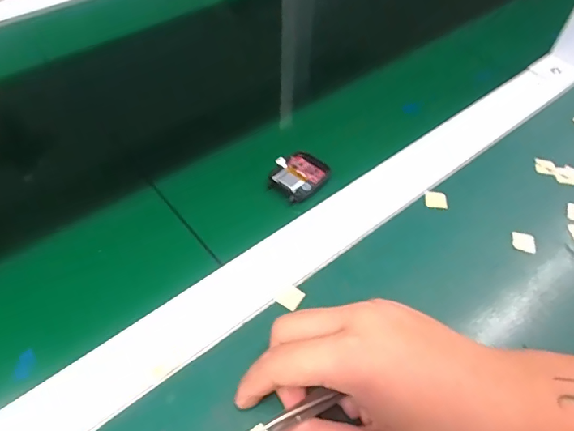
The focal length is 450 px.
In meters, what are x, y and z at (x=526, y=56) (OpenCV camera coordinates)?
(0.258, -0.172, 0.487)

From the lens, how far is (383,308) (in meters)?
0.234

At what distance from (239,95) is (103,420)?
101.2 cm

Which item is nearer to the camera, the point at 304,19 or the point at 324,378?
the point at 324,378

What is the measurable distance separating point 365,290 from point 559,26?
36.6 centimetres

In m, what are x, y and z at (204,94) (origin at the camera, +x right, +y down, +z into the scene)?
(-0.212, -0.312, 1.163)

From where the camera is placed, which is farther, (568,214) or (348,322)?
(568,214)

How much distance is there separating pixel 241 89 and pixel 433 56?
67.7 centimetres

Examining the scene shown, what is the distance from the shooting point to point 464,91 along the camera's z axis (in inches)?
21.56

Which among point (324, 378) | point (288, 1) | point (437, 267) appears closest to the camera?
point (324, 378)

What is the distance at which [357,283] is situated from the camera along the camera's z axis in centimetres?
31.2

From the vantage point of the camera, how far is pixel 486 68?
50.4 cm

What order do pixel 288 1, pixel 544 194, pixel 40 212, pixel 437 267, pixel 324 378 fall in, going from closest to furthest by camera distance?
pixel 324 378 < pixel 437 267 < pixel 544 194 < pixel 288 1 < pixel 40 212

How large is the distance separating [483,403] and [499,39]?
0.423 metres

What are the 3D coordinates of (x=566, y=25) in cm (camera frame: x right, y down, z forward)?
(28.5, -19.4, 46.1)

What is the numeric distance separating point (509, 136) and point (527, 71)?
109mm

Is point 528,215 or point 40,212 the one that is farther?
point 40,212

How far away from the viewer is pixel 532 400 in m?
0.205

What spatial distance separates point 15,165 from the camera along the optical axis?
1.023 m

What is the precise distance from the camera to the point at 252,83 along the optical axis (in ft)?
3.782

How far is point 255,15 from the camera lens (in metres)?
1.063

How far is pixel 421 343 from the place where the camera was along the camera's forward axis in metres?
0.220

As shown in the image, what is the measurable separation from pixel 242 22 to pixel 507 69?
2.425 feet
